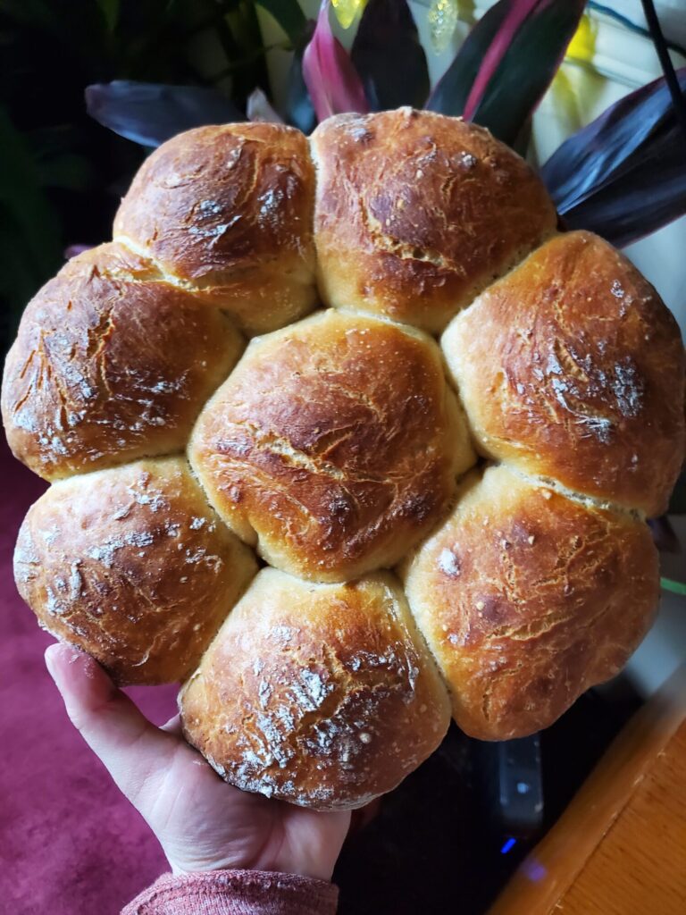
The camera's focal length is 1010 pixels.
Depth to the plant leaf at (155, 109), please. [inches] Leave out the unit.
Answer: 22.8
